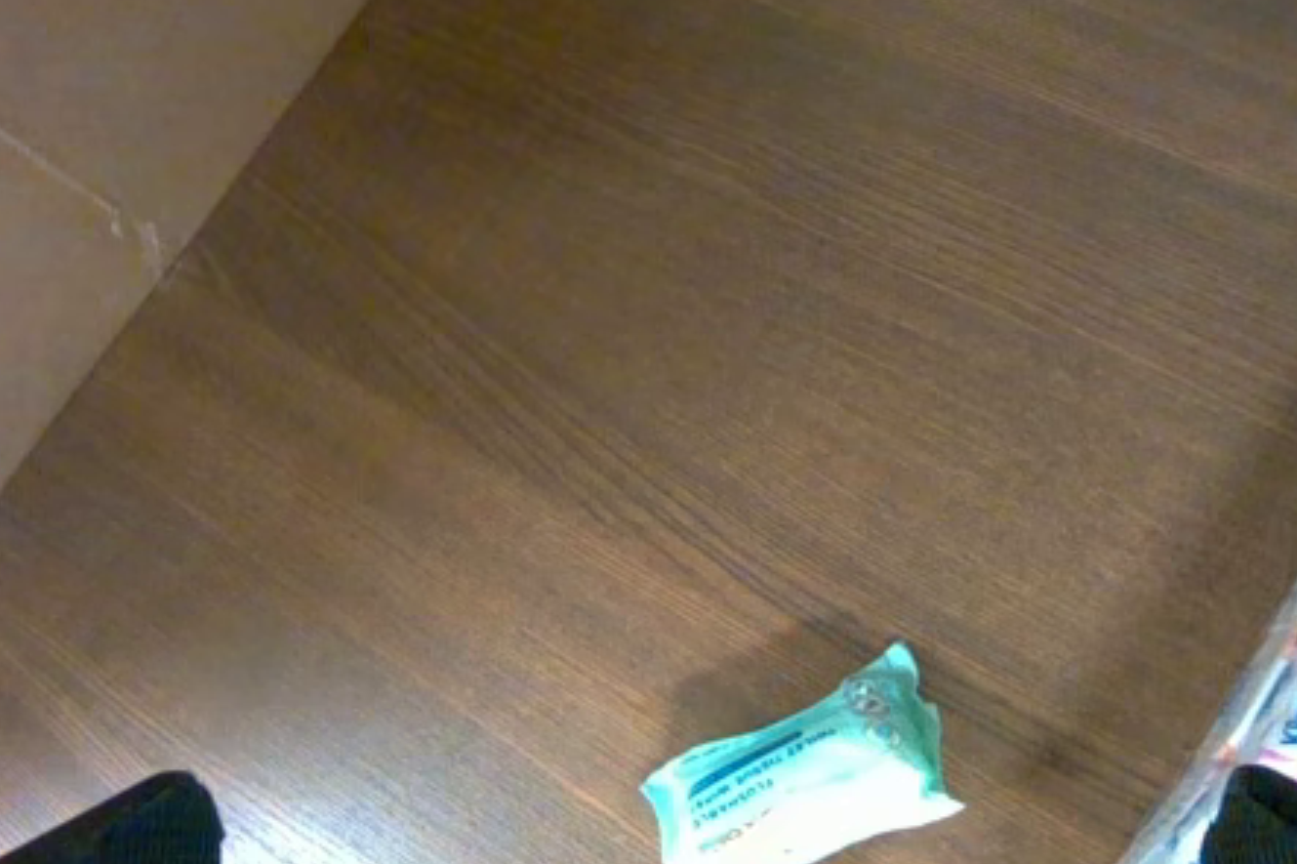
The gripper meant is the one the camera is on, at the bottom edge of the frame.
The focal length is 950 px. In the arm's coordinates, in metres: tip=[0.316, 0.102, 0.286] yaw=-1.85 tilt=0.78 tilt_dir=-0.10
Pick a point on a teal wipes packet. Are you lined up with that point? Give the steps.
Teal wipes packet: at (786, 792)
Where the gripper would land if it went straight down: (874, 802)
Gap right in the image ~ -0.031 m
Gap up in the image ~ 0.004 m
Image right, in the arm's axes = (cos(yaw), sin(yaw)) = (cos(-1.85), sin(-1.85)) = (-0.276, -0.961)
Image up, in the arm's axes = (-sin(yaw), cos(yaw)) = (0.961, -0.276)
Move = gap right * image right + gap up * image up = -0.031 * (-0.276, -0.961) + 0.004 * (0.961, -0.276) = (0.012, 0.029) m
Goal = tip + move = (0.316, 0.102) + (0.012, 0.029) = (0.328, 0.131) m
Length of the move = sqrt(0.012**2 + 0.029**2) = 0.031 m
Lined up (within 0.02 m)? 0.031 >= 0.02, so no
